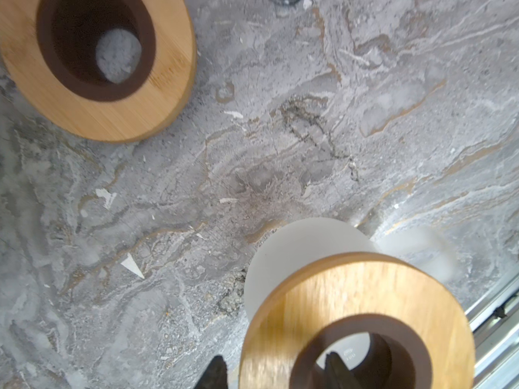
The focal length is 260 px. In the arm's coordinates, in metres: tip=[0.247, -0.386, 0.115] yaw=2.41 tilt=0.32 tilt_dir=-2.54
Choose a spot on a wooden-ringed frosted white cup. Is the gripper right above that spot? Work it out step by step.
Wooden-ringed frosted white cup: at (352, 292)
Where the gripper would land: (272, 370)
Gap right in the picture ≈ 0.028 m
Gap up in the picture ≈ 0.029 m
Picture right, in the arm's axes = (cos(yaw), sin(yaw)) = (cos(2.41), sin(2.41)) = (-0.744, 0.668)
Picture up, in the arm's axes = (-sin(yaw), cos(yaw)) = (-0.668, -0.744)
Move = gap right · picture right + gap up · picture up = 0.028 · (-0.744, 0.668) + 0.029 · (-0.668, -0.744) = (-0.040, -0.003) m
New position = tip + move = (0.247, -0.386) + (-0.040, -0.003) = (0.207, -0.389) m
Distance to move = √((-0.040)² + (-0.003)²) = 0.040 m
Lined up (within 0.02 m)? 0.040 ≥ 0.02, so no
